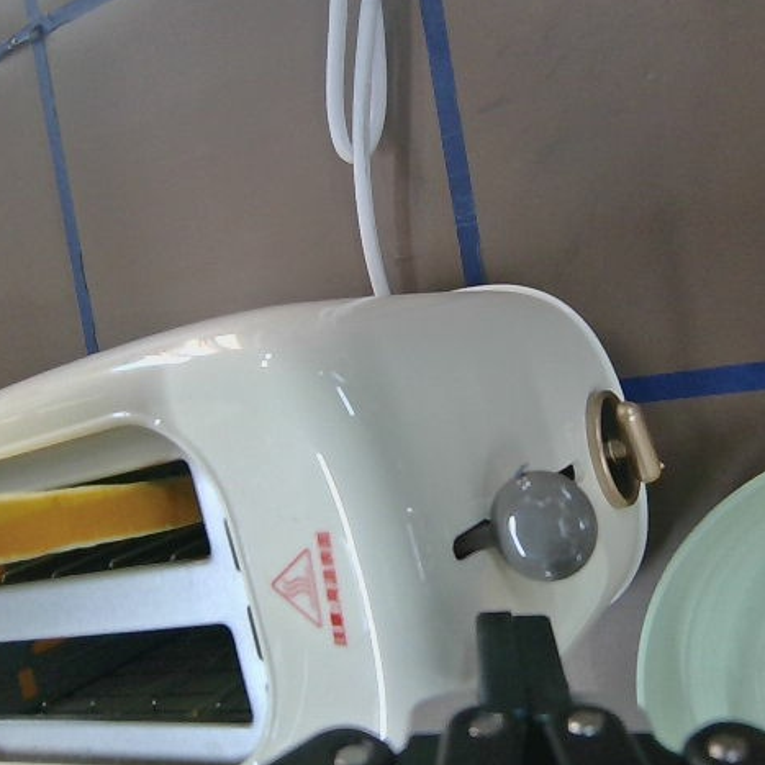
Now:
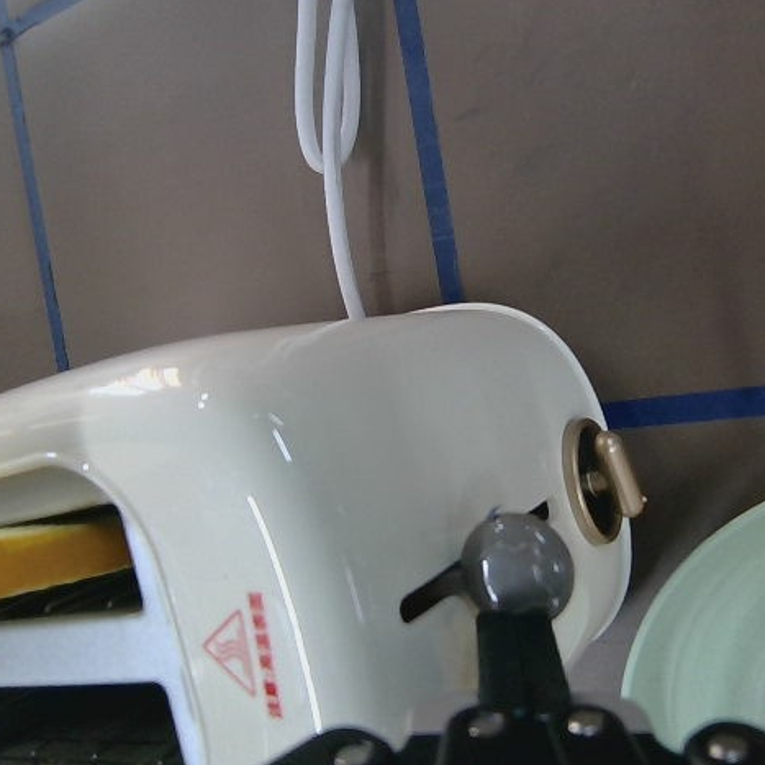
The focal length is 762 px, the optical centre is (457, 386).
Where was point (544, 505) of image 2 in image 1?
[570, 467]
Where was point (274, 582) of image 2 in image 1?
[339, 524]
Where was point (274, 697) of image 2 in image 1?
[340, 626]
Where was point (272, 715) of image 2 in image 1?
[338, 643]
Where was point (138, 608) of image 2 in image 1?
[205, 555]
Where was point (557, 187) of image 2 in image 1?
[576, 175]
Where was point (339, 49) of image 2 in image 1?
[368, 46]
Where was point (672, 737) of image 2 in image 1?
[686, 693]
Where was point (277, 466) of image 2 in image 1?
[341, 419]
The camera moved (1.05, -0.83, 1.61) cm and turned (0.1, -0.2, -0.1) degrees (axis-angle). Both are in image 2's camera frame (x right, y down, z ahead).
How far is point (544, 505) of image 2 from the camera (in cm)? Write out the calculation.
Match in image 1: (570, 467)
Lens distortion: small
Corrected for the turn = (570, 467) rotated by (-0.1, 0.2, 0.1) degrees = (573, 469)
Shift in y = 469 - 505 = -36 px
Pixels from centre = 469 - 386 = 83 px
Depth = (focal length · move down - pixels from centre · move ahead) / shift = (762 · (-0.83) - 83 · 1.61) / (-36) = (-632.46 - 133.63) / (-36) = -766.09 / (-36) = 21.3 cm
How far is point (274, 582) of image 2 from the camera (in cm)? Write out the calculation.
Match in image 1: (339, 524)
Lens distortion: small
Corrected for the turn = (339, 524) rotated by (-0.1, 0.2, 0.1) degrees = (341, 525)
Shift in x = 341 - 274 = 67 px
Pixels from centre = 341 - 457 = -116 px
Depth = (focal length · move right - pixels from centre · move ahead) / shift = (762 · 1.05 - (-116) · 1.61) / 67 = (800.1 - (-186.76)) / 67 = 986.86 / 67 = 14.7 cm
